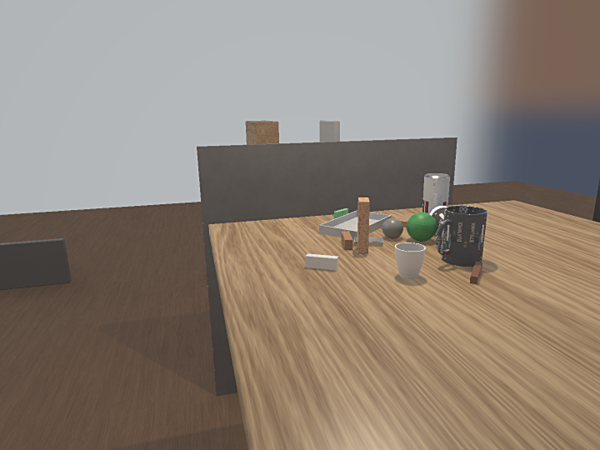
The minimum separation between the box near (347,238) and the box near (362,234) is 0.4 inches.
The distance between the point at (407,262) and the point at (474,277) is 4.6 inches.
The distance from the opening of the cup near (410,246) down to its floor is 2.0 inches.
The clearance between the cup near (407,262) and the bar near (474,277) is 3.2 inches.
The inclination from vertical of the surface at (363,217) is 0 degrees.
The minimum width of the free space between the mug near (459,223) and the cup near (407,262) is 1.8 inches.
